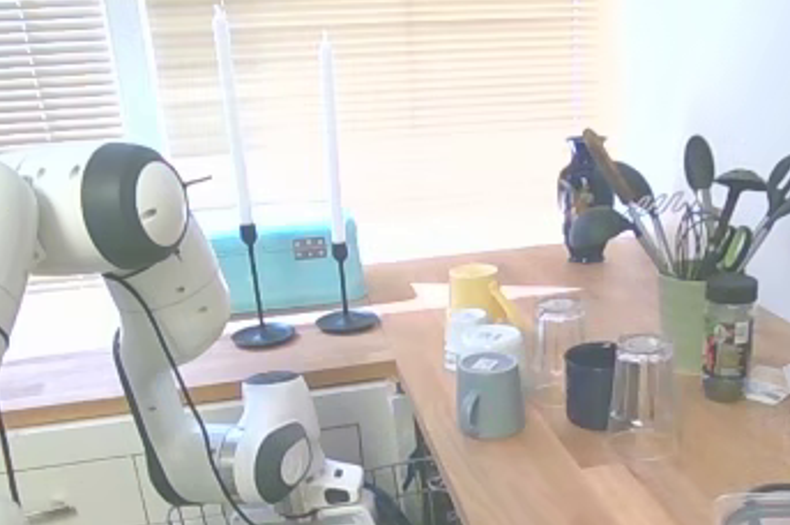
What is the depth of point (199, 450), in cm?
103.0
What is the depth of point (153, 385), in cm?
96.1
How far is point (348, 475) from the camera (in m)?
1.163
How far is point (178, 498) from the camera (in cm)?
104.6
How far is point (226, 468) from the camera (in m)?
1.020
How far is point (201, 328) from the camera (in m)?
0.886
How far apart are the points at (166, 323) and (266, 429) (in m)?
0.199
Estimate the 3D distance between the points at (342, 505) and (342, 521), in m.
0.032
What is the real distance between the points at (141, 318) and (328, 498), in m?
0.358
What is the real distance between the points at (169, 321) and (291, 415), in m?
0.241
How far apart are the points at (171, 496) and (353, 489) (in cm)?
22.3
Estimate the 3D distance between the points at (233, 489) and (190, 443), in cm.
7.4
